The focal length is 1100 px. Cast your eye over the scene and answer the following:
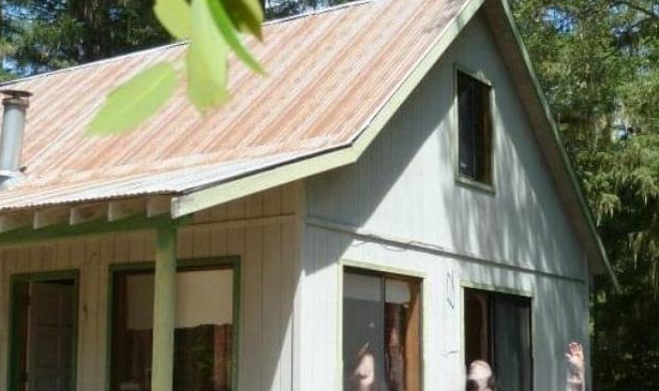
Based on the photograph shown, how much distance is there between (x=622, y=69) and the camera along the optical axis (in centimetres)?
1859

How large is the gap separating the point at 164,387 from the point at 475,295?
16.9 ft

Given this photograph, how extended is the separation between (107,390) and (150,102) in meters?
8.93

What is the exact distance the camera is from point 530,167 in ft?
44.7

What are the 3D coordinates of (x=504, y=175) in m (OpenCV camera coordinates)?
(2.03, -0.23, 12.90)

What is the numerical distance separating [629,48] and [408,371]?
456 inches

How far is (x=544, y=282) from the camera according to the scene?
1369 centimetres

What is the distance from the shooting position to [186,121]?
11.5 meters

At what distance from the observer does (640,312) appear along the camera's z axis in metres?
21.8

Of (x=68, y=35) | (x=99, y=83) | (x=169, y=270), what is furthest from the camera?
(x=68, y=35)

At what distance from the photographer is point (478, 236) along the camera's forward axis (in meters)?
12.1

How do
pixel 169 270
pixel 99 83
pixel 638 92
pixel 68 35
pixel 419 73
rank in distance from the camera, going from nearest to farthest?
pixel 169 270 < pixel 419 73 < pixel 99 83 < pixel 638 92 < pixel 68 35

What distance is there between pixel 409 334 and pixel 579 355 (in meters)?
1.99

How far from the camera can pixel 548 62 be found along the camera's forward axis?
18588mm

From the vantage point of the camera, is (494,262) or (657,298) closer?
(494,262)

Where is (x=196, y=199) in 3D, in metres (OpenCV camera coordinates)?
(-0.92, 0.03, 7.58)

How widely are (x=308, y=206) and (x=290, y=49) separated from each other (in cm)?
357

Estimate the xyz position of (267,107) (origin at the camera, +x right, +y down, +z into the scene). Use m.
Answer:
(-0.63, -0.88, 11.09)

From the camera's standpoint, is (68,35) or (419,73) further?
(68,35)

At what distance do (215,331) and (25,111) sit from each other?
4119 millimetres

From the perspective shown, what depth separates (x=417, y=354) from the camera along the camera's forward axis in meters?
10.8

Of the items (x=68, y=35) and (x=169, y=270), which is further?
(x=68, y=35)

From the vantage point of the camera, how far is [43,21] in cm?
2732
